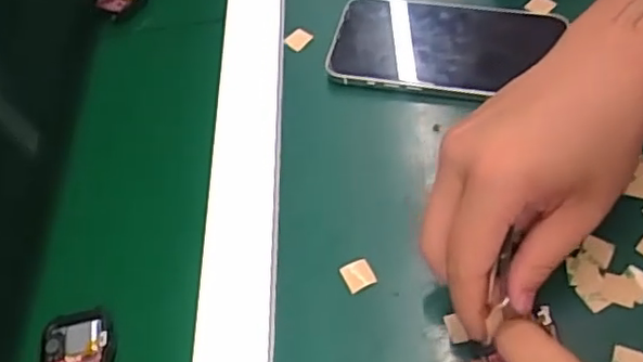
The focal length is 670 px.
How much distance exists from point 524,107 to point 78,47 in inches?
31.43

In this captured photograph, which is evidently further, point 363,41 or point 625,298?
point 363,41

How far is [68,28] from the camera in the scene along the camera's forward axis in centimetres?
91.6

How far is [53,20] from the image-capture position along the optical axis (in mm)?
900

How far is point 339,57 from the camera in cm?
42.9

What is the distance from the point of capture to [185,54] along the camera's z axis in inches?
19.65

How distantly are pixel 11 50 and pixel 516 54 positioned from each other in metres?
0.738

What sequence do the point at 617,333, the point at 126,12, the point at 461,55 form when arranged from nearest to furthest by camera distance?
the point at 617,333, the point at 461,55, the point at 126,12

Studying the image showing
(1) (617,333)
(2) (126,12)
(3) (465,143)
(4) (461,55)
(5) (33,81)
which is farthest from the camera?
(5) (33,81)

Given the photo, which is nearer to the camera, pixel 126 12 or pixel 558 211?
pixel 558 211

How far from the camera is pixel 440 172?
30.0cm

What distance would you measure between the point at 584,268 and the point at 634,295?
2.6 cm

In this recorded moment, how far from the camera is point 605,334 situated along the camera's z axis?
1.050ft

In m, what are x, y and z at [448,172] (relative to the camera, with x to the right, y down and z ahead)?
(0.056, -0.004, 0.294)

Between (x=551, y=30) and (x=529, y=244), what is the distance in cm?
17.3

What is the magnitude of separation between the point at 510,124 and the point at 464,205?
0.135ft

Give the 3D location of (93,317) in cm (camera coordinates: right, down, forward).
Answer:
(-12.2, 7.3, 37.2)

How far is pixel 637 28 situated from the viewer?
0.978 feet

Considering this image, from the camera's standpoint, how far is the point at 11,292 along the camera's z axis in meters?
0.704

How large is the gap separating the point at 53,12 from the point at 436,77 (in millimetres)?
653

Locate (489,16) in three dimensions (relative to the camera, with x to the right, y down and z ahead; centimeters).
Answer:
(11.0, -10.7, 43.0)

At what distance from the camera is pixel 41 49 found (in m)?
0.927

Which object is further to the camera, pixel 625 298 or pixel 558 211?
pixel 625 298
